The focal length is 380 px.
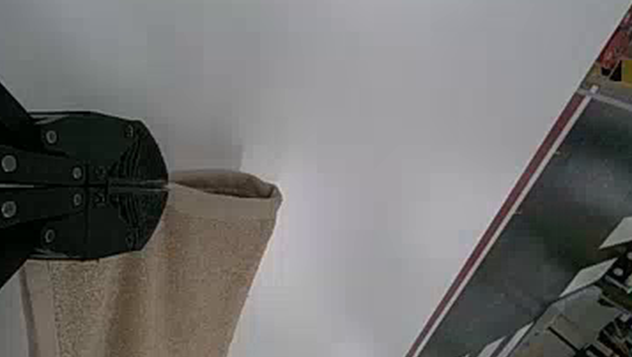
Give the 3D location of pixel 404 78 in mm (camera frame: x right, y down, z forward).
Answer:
(79, -90, 353)

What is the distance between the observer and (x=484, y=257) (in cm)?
316.1

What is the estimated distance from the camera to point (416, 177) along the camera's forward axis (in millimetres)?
438

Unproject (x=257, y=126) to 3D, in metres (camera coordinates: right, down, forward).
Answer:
(-0.046, -0.041, 0.298)

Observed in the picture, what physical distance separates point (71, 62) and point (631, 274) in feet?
30.35

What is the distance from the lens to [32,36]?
197 mm

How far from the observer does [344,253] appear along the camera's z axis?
0.44 m

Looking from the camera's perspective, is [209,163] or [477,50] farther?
[477,50]

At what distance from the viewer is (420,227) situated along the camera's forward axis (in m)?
0.49

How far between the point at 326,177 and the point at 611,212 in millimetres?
5875

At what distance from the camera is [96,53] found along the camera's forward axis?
217mm

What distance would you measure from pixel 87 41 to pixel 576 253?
6.02 metres

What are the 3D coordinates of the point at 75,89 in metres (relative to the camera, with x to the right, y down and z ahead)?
(-0.143, -0.053, 0.219)

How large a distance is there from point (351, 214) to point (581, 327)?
31.242ft

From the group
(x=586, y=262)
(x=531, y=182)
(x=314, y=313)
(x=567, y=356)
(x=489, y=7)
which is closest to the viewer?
(x=489, y=7)

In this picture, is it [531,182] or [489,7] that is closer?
[489,7]

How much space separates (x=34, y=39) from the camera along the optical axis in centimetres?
19.8

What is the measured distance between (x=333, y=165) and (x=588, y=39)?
36.6cm

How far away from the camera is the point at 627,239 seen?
6.66 m

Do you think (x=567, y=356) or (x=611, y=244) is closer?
(x=611, y=244)

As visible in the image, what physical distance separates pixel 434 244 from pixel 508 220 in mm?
2816

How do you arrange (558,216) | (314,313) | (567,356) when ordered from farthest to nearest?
(567,356) → (558,216) → (314,313)

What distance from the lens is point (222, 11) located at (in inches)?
9.57
